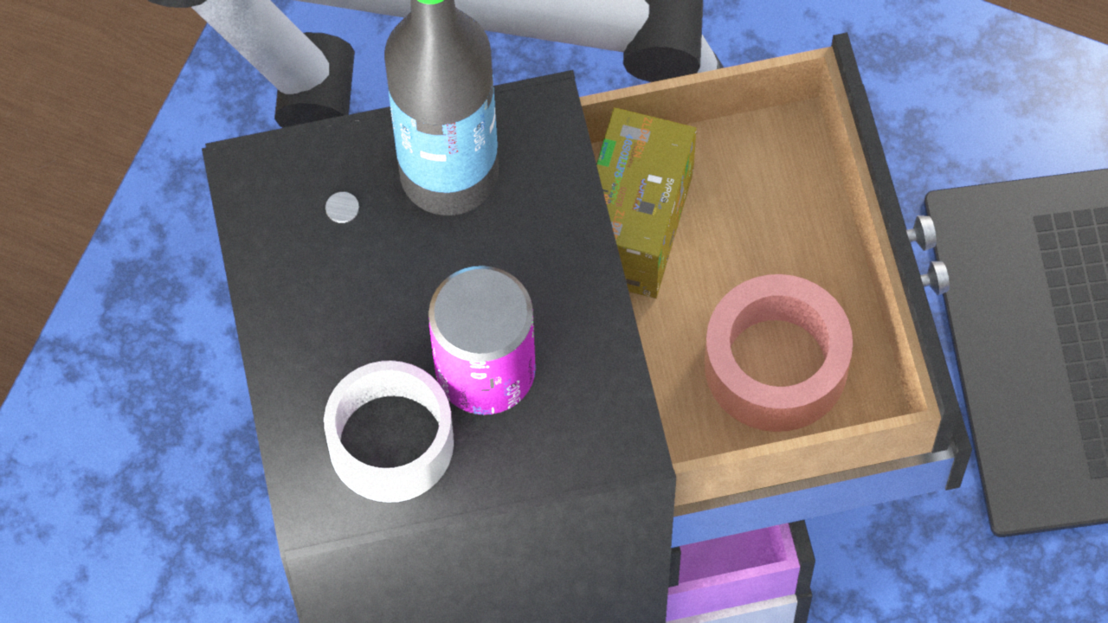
Depth to the can located at (x=483, y=339), please. [m]
2.13 m
I'm wondering how far the spot at pixel (x=627, y=459) is from the box located at (x=645, y=191). [m]
0.22 m
Which one is less deep in the scene, the spot at pixel (x=139, y=617) or the box located at (x=645, y=191)?
the box located at (x=645, y=191)
What depth would a depth sensor at the camera report for the spot at pixel (x=627, y=459)? [m]
2.21 m
Looking at this photo, what's the depth of the spot at pixel (x=787, y=591)? [m]
2.55 m
